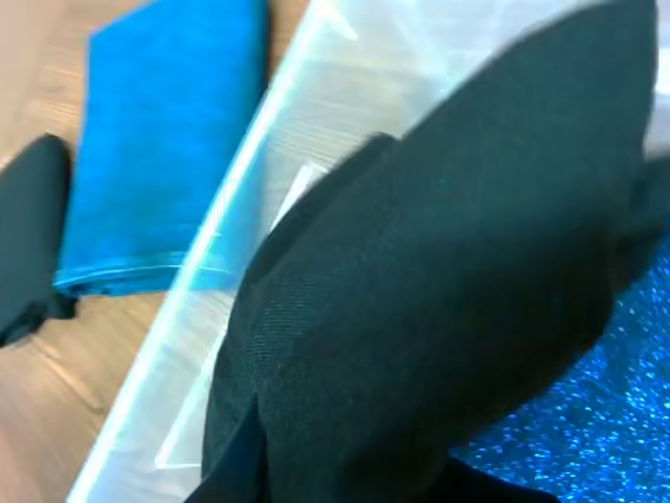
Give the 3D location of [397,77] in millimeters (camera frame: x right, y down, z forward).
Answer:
(36, -101, 264)

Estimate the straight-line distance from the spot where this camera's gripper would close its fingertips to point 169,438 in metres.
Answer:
0.192

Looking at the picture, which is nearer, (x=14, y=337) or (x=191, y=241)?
(x=191, y=241)

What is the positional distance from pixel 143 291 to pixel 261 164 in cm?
25.7

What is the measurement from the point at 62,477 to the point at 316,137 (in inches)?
16.85

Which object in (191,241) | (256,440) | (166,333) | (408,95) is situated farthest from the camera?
(191,241)

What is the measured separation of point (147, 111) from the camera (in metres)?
0.395

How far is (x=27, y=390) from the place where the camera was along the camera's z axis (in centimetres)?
49.3

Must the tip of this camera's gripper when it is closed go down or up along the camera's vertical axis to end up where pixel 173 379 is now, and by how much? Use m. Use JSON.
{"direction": "down", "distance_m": 0.035}

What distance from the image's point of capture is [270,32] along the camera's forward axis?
16.51 inches

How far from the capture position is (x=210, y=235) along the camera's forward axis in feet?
0.722

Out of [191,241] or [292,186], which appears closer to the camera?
[292,186]

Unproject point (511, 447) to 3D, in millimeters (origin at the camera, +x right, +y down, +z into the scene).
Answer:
(95, 106, 250)

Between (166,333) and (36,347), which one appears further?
(36,347)

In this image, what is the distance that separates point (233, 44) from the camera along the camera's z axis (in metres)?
0.382

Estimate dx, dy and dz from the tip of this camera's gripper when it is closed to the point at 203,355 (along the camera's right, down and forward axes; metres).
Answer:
(-0.066, 0.022, 0.148)

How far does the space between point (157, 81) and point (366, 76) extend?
0.233m

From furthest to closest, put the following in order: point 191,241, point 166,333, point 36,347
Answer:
point 36,347 > point 191,241 > point 166,333

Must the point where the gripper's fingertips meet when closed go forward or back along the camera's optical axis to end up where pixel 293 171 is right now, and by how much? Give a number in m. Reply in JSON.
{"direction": "forward", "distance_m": 0.149}

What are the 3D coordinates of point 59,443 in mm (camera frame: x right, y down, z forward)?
(-283, 197, 445)

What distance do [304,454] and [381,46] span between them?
23.1 centimetres

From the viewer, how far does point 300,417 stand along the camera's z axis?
0.072 meters

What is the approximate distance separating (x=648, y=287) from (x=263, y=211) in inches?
7.80

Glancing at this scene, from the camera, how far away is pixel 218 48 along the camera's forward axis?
0.378m

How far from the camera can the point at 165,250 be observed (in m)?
0.342

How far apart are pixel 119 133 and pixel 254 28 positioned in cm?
16.0

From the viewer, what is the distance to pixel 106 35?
46.1cm
